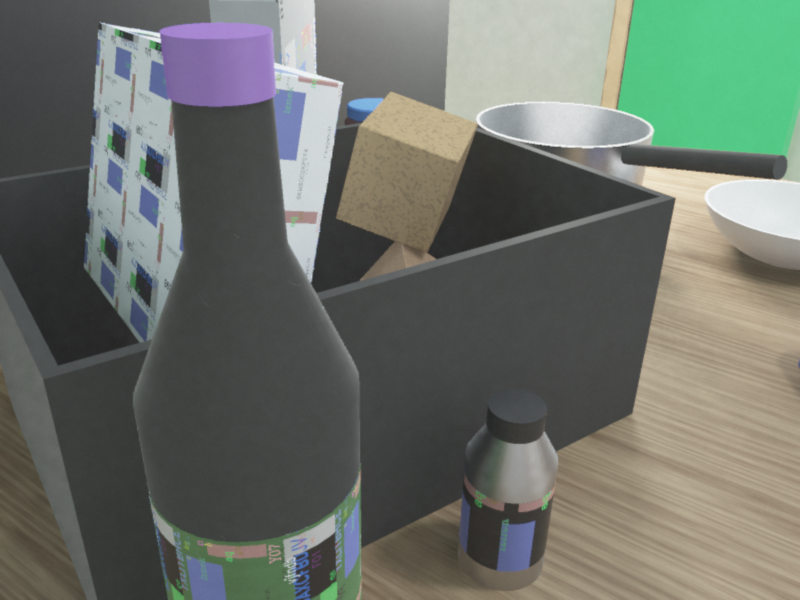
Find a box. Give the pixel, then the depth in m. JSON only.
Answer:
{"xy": [405, 170], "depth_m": 0.503}

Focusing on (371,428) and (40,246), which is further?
(40,246)

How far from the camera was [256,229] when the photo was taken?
217 millimetres

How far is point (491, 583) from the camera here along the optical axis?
409 mm

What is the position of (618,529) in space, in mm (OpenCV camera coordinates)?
(133, 139, 452)

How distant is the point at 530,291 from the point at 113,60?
0.912ft

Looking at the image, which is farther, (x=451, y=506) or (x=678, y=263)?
(x=678, y=263)

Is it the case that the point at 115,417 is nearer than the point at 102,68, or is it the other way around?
the point at 115,417

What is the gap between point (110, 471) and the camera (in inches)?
12.49

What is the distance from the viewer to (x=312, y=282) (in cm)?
65.6

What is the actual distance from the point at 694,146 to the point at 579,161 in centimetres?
261.5

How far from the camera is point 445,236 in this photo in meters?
0.685

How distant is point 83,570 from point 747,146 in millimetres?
3150

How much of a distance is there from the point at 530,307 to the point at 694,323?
12.25 inches

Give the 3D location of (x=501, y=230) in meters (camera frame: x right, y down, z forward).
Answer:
(0.084, -0.058, 0.618)

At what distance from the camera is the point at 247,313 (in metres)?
0.221

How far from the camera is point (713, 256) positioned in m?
0.814

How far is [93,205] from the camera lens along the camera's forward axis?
1.583ft
